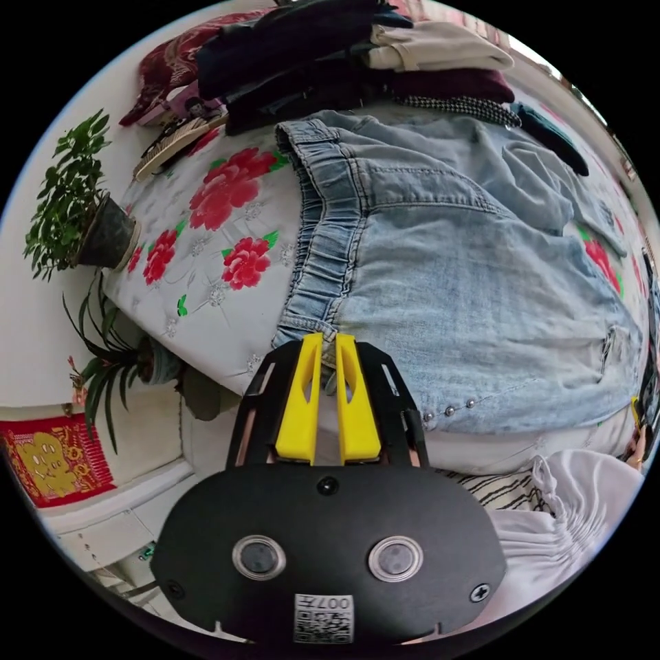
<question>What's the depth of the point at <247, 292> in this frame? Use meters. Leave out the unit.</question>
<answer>0.194</answer>
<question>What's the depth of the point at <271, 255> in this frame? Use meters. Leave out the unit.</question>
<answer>0.194</answer>
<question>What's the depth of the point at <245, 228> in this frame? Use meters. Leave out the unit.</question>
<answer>0.206</answer>
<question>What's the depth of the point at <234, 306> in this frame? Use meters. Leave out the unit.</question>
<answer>0.195</answer>
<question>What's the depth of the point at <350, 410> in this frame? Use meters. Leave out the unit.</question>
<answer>0.075</answer>
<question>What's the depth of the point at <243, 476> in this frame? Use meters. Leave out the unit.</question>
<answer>0.046</answer>
